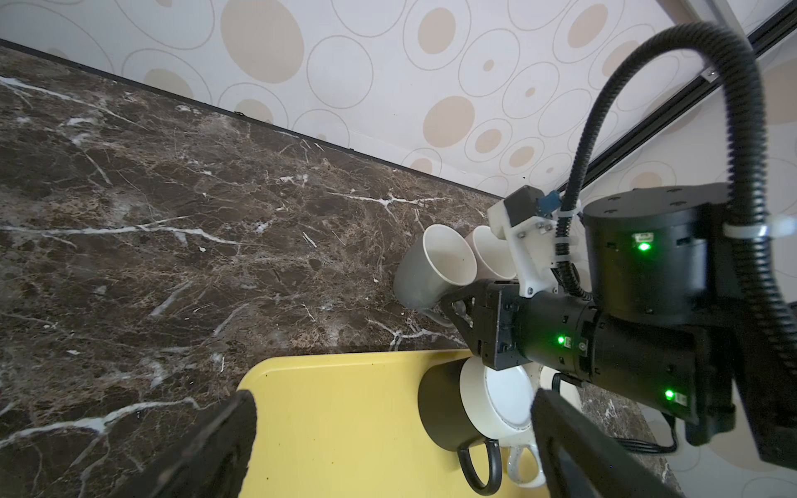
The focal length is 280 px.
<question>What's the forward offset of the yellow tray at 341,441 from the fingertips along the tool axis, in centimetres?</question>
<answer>10.5 cm.</answer>
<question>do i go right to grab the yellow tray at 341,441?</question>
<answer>No.</answer>
